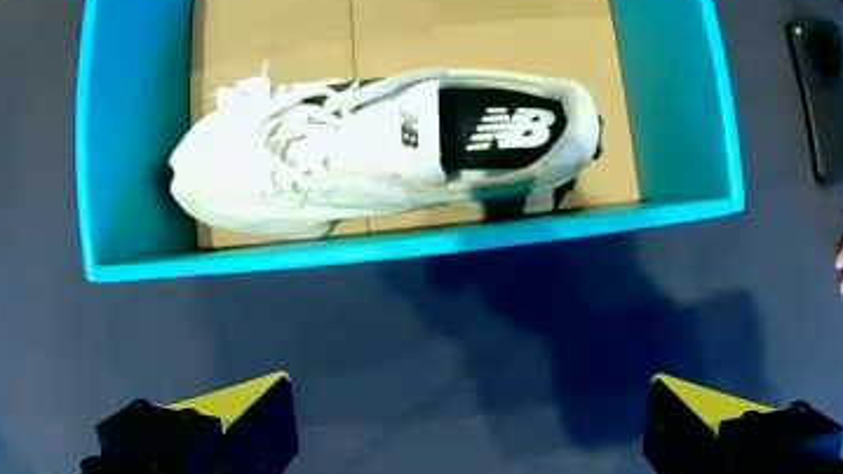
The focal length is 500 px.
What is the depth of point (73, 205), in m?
0.354
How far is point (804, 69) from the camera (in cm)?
37.9
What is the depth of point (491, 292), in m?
0.369
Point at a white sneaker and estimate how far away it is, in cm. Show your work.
Pixel: (290, 160)
Edge pixels: (382, 80), (388, 214)
Size in pixels = √((388 - 382)² + (214 - 80)²) = 134 px
Real size ≈ 7.8 cm
Depth = focal length × real size / size in pixels = 500 × 7.8 / 134 = 29.1 cm
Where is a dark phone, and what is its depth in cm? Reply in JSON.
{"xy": [827, 90], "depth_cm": 38.0}
